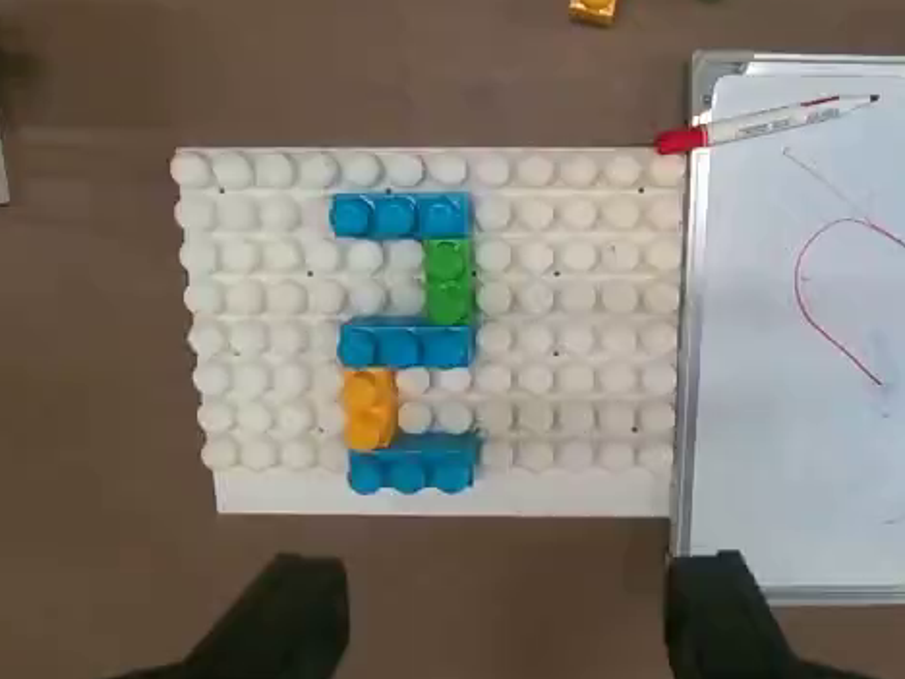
After an up-down flip of the picture, where would the blue block seen at (383, 217) sit relative to the white baseplate: right or left?
=> Left.
Scanning the image from right to left, is the blue block seen at (383, 217) passed before the white baseplate?
=> No.
